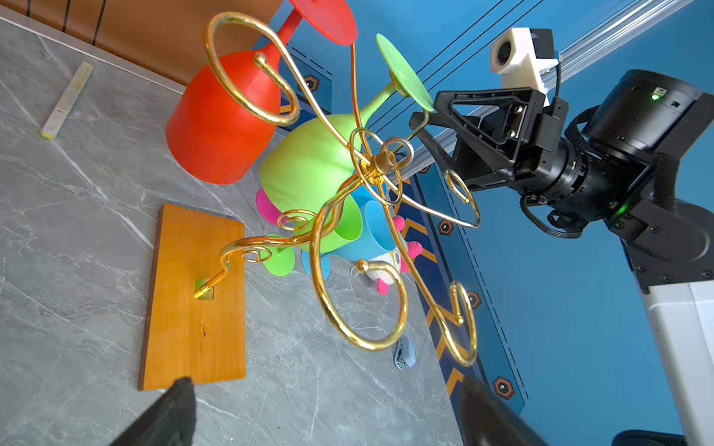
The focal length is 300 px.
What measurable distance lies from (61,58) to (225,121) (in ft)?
1.154

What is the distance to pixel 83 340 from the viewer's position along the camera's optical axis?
0.289 metres

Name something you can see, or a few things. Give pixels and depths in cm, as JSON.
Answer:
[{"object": "pale stick", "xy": [66, 101], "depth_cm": 35.0}]

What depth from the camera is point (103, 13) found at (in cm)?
40.3

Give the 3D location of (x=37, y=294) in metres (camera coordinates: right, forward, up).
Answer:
(-0.321, 0.275, -0.067)

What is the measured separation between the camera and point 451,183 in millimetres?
331

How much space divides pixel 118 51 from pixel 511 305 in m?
0.932

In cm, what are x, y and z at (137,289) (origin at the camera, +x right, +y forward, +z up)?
(-26.6, 34.3, -7.5)

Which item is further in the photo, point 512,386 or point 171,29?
point 512,386

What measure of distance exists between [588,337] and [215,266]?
0.745 metres

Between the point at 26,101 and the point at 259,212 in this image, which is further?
the point at 259,212

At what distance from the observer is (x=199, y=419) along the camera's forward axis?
345 mm

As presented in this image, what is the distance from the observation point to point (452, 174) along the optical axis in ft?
1.052

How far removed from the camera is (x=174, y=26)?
448 millimetres

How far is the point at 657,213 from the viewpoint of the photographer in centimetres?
27.4

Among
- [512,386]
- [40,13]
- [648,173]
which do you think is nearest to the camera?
[648,173]

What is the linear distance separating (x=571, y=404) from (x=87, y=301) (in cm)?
86.9

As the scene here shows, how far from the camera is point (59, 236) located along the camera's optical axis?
0.998 ft
